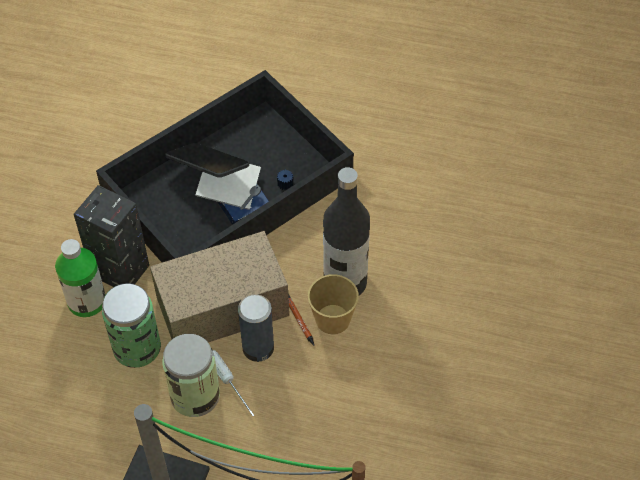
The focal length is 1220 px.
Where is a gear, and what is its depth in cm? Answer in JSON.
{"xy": [285, 179], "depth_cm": 221.2}
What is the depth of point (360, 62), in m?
2.41
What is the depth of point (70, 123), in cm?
232.3
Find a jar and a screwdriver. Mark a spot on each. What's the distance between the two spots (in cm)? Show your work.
Jar: pixel (131, 325), depth ≈ 191.2 cm
Screwdriver: pixel (226, 375), depth ≈ 199.0 cm
Difference in the image plane ≈ 16.8 cm
Depth difference = 199.0 - 191.2 = 7.8 cm
Distance = √(difference in the image plane² + depth difference²) = √(16.8² + 7.8²) = 18.5 cm
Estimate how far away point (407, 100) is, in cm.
235.3
